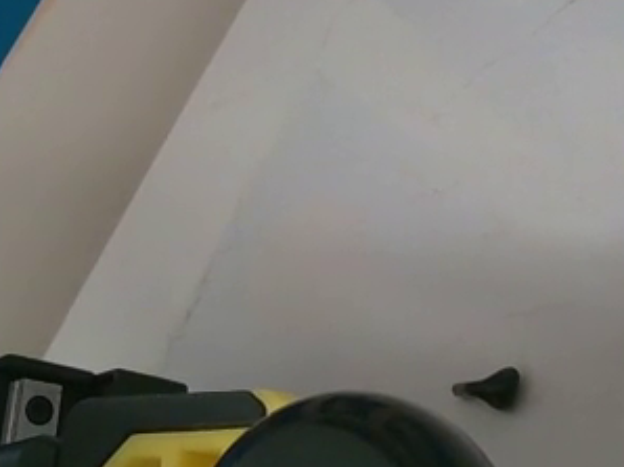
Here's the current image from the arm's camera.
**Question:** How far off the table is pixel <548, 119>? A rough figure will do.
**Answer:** Its height is 0.00 metres.

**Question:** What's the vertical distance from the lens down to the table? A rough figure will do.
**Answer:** The camera is at 0.23 metres.

